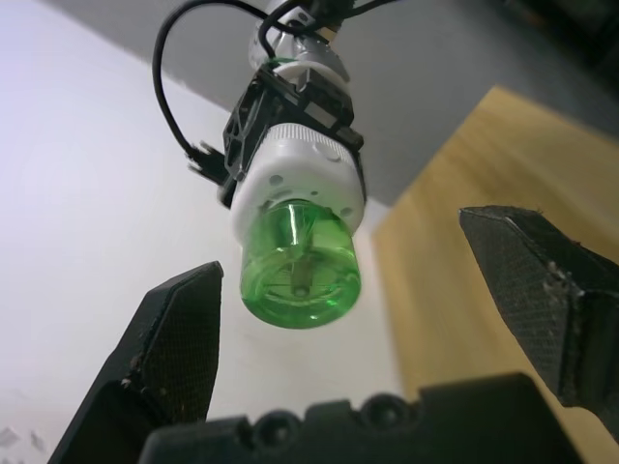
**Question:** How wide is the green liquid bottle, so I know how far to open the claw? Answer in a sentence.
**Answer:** A grasp on the green liquid bottle requires a jaw opening of about 4.2 cm.

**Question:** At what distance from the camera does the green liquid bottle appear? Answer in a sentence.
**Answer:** Along the camera's viewing axis, the green liquid bottle is 13.5 cm out.

